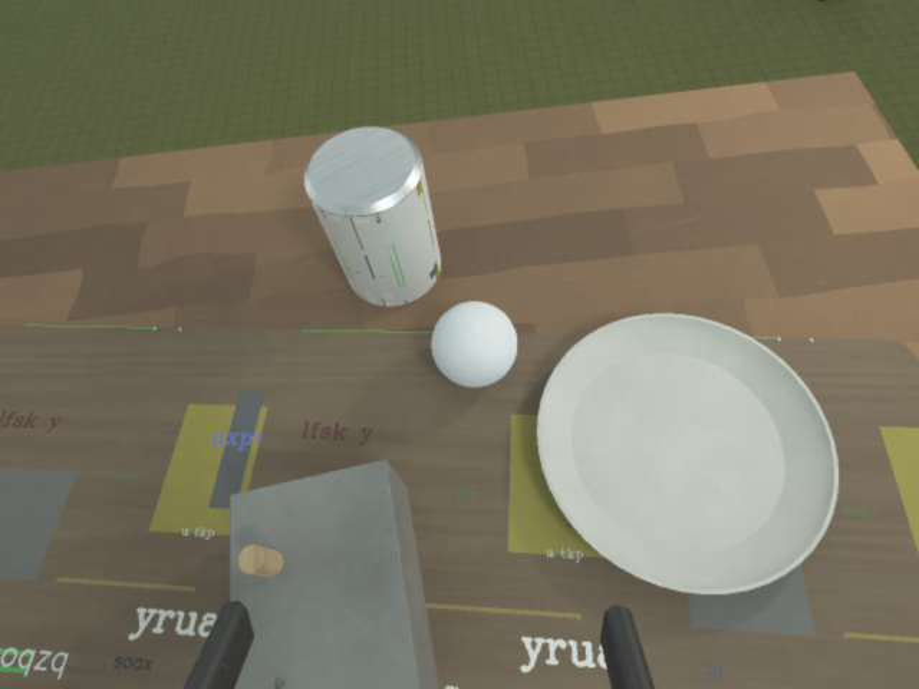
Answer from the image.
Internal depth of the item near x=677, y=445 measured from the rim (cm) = 1.5
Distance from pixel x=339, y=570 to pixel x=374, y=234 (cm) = 19.1
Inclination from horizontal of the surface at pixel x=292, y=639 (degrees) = 0
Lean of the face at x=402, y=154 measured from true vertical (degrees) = 90
